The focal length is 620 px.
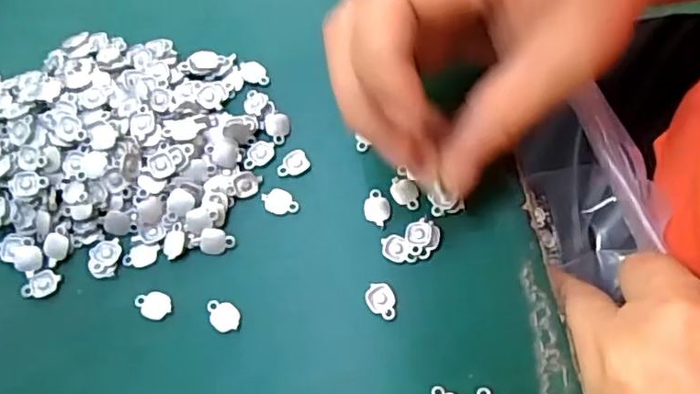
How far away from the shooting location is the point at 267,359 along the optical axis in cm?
21.7

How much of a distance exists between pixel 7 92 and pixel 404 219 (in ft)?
0.566

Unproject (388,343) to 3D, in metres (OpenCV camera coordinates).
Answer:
(0.013, 0.052, 0.215)

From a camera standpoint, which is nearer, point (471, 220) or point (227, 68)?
point (471, 220)

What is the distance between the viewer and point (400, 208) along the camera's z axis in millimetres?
234

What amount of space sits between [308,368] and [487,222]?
0.084 meters

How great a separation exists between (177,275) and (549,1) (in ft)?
0.521

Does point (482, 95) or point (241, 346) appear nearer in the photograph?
point (482, 95)

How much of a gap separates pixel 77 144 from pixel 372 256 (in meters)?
0.120

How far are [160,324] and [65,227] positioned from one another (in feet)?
0.179

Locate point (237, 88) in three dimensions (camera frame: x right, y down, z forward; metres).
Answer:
(-0.047, -0.045, 0.261)

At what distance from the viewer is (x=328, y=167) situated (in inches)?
9.59

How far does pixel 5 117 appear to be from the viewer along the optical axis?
0.250 meters

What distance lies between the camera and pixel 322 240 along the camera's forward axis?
23.3cm

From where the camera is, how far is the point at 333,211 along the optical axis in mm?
237

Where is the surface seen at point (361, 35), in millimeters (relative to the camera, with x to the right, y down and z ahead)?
(3, -45, 172)

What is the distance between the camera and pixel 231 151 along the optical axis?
247mm

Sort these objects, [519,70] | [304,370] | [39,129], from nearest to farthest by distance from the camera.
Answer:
[519,70] < [304,370] < [39,129]

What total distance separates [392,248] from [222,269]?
64mm

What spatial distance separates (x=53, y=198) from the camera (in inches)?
9.46

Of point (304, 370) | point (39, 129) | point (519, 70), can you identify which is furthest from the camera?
point (39, 129)

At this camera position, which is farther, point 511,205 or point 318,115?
point 318,115

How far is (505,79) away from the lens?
0.195 m
